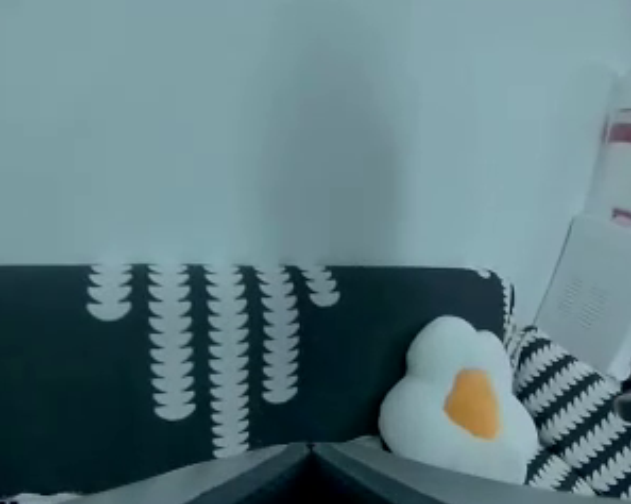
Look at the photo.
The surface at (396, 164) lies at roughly 47.5 centimeters from the camera.
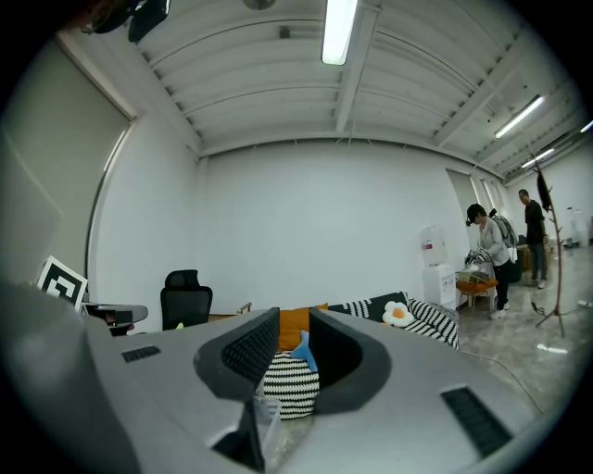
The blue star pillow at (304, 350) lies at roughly 86.2 centimeters from the camera.
